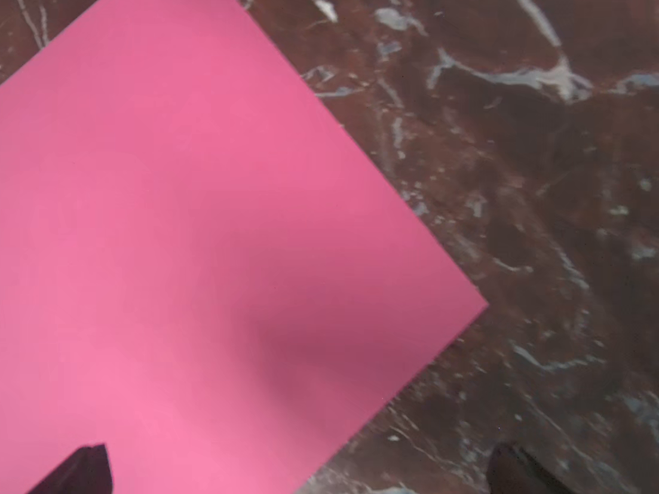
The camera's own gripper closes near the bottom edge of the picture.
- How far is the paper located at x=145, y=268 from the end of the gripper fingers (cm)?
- Around 9.8 cm, I'd say.
